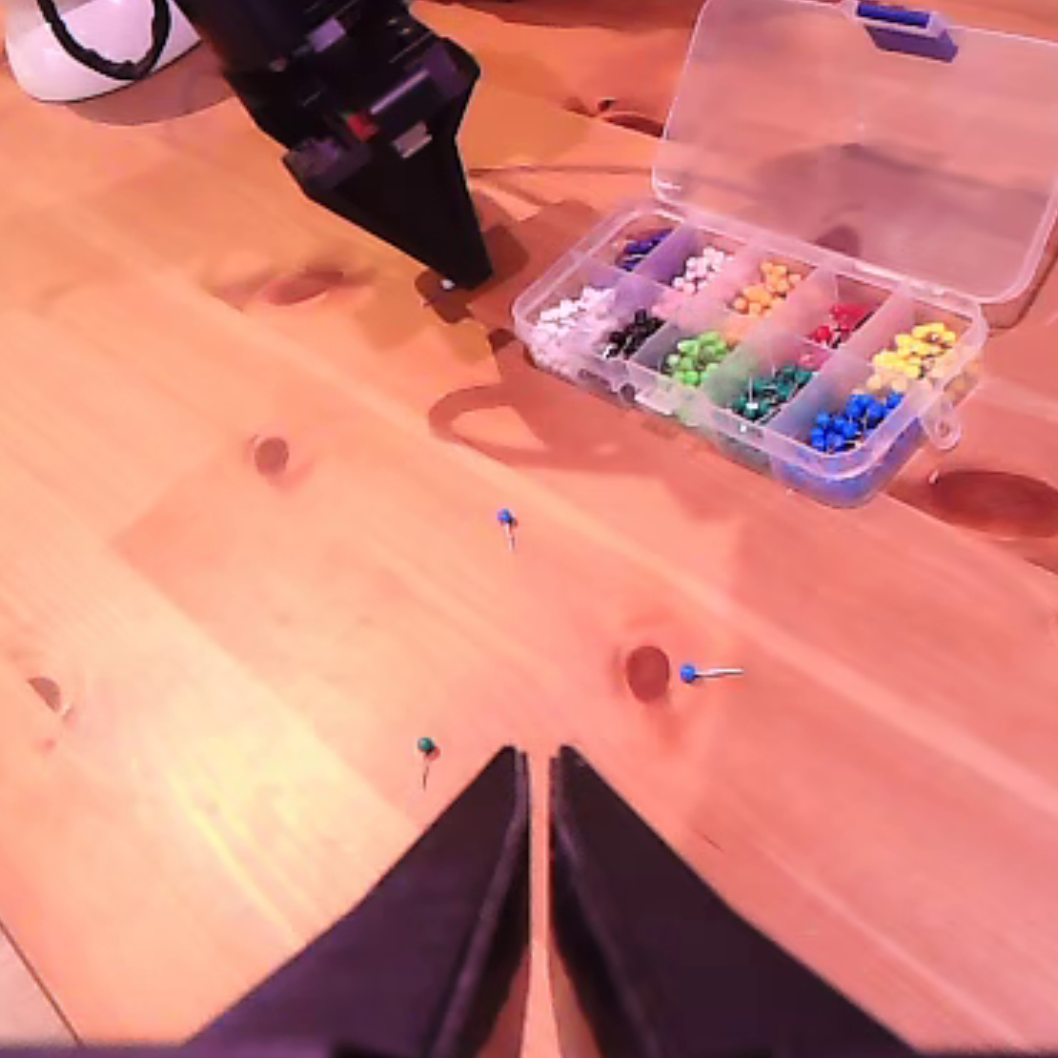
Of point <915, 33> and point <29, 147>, point <915, 33> is higher.
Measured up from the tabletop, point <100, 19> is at 3.2 cm.
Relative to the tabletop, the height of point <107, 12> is 3.3 cm.
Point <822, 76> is 3.3 cm above the tabletop.
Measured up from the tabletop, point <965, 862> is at 0.0 cm.
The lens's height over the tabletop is 26.0 cm.
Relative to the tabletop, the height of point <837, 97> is 2.6 cm.
